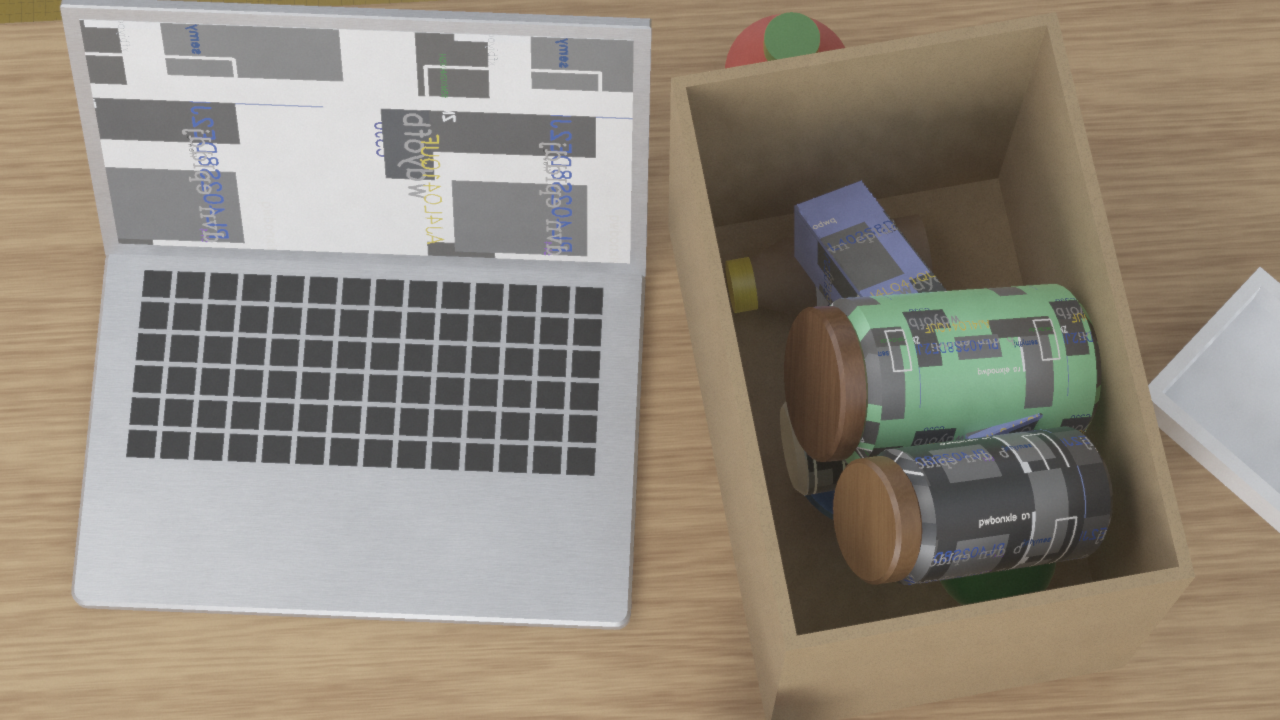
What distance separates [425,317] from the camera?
1.648 metres

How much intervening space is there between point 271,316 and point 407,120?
0.156 m

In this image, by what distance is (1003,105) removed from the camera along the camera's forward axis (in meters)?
1.573

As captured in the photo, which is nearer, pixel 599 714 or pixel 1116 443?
pixel 1116 443

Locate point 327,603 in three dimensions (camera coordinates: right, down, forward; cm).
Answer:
(-17.3, 13.4, 160.0)

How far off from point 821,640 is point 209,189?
46.4 centimetres

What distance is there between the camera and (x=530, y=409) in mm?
1633

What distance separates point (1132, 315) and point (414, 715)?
0.467m

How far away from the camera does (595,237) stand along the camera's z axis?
64.34 inches

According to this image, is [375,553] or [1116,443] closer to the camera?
[1116,443]

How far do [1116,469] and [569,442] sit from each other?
314mm

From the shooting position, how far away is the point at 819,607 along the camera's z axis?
160.7 centimetres

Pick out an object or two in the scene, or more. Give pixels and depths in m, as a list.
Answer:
- laptop (364, 311): 1.649 m

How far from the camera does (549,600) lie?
62.98 inches

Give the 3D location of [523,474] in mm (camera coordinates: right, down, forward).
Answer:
(-65, 64, 1621)

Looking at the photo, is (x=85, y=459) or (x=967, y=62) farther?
(x=85, y=459)

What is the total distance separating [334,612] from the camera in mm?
1599

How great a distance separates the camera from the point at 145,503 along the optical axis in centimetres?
161.7
